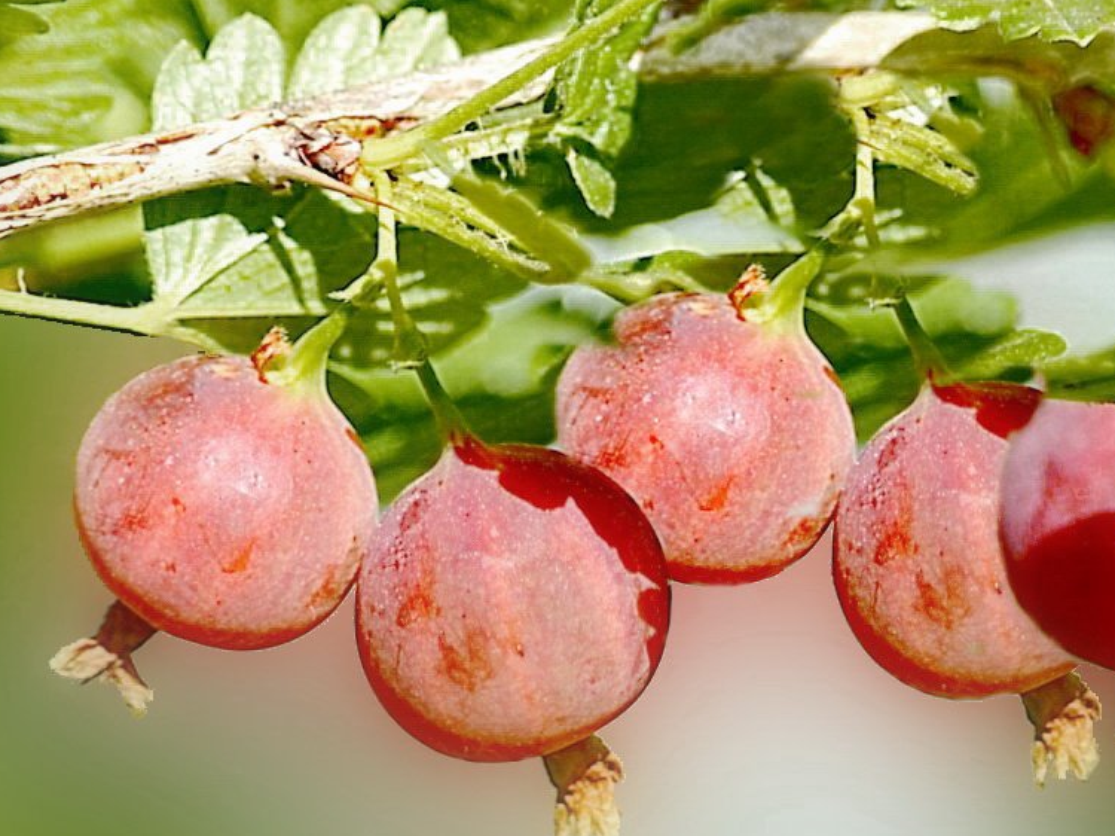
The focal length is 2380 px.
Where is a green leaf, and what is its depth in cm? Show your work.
Position in the image: (317, 229)
Endpoints: (161, 81), (476, 325)
Size in pixels = sqrt((476 - 161)^2 + (325 - 81)^2) = 398 px
Actual size: about 2.0 cm
Distance from the camera = focal length * actual size / size in pixels = 2380 * 2.0 / 398 = 12.0 cm
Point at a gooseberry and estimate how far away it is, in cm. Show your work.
Position in the image: (516, 615)
Endpoints: (463, 439), (582, 835)
Size in pixels = sqrt((582 - 463)^2 + (835 - 439)^2) = 413 px
Actual size: about 2.0 cm
Distance from the camera = focal length * actual size / size in pixels = 2380 * 2.0 / 413 = 11.5 cm
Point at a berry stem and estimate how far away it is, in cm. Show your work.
Position in the image: (405, 323)
Endpoints: (364, 174), (448, 445)
Size in pixels = sqrt((448 - 364)^2 + (445 - 174)^2) = 284 px
Actual size: about 1.3 cm
Distance from the camera = focal length * actual size / size in pixels = 2380 * 1.3 / 284 = 10.9 cm
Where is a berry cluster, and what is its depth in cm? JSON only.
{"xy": [711, 506], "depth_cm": 11.4}
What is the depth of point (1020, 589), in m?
0.12
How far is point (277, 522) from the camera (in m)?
0.12
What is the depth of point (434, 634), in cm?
11.3
